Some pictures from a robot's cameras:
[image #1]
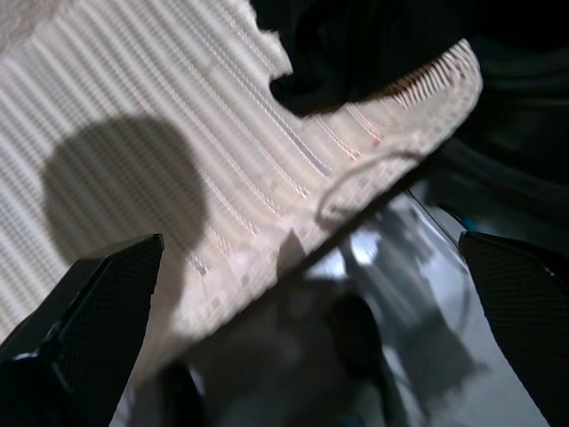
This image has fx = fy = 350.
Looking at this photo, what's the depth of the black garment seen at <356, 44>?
roughly 9.4 inches
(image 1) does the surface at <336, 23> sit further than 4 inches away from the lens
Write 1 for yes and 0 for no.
1
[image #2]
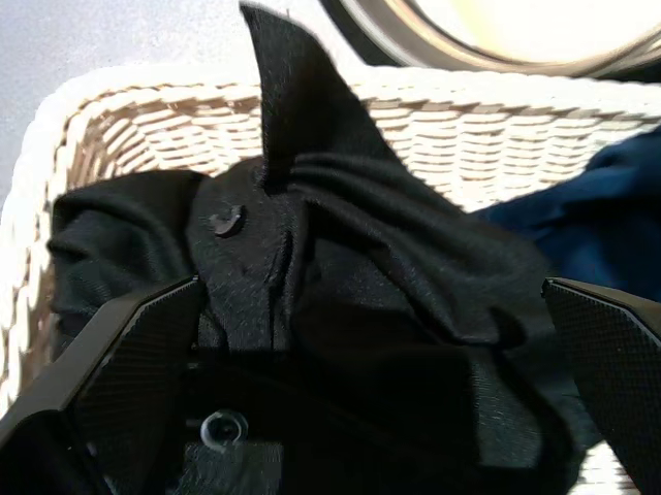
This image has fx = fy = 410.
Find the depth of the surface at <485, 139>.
roughly 7.6 inches
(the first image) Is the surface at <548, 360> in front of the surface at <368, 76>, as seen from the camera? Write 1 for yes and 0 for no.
1
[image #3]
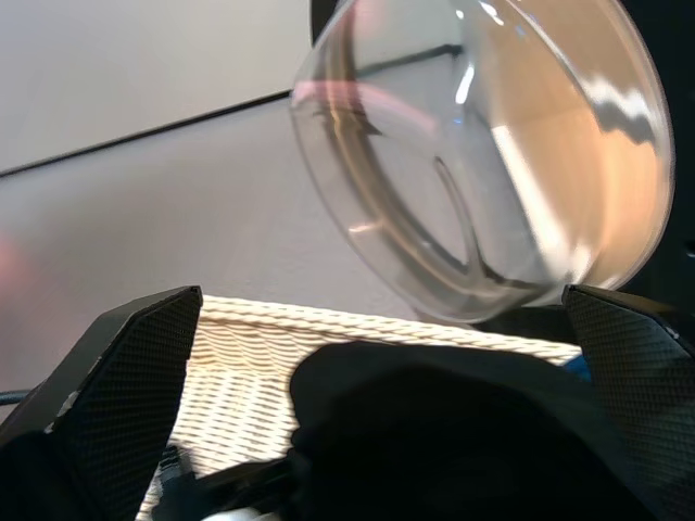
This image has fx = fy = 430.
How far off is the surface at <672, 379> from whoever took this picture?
roughly 2.9 inches
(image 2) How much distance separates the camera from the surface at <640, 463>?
roughly 2.9 inches
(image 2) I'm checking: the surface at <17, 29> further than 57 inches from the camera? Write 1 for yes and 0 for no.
0
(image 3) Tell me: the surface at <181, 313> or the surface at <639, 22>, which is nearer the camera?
the surface at <181, 313>
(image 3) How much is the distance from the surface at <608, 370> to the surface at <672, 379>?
roughly 0.6 inches
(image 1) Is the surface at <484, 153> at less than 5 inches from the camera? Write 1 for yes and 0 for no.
0
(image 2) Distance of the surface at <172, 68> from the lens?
roughly 6.3 inches
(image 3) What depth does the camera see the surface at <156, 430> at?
roughly 3.2 inches
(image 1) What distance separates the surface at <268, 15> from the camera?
roughly 10.4 inches
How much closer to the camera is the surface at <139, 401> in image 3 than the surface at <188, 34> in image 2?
26.0 inches
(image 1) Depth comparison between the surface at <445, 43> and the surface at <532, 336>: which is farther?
the surface at <445, 43>
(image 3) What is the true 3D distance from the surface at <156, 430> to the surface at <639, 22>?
roughly 8.5 inches
